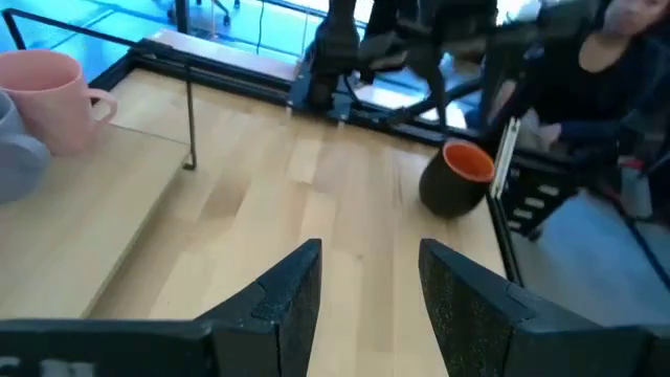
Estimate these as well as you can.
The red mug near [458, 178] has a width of 10.0cm.
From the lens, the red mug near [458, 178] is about 50.9cm away.
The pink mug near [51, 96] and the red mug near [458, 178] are 52.1cm apart.
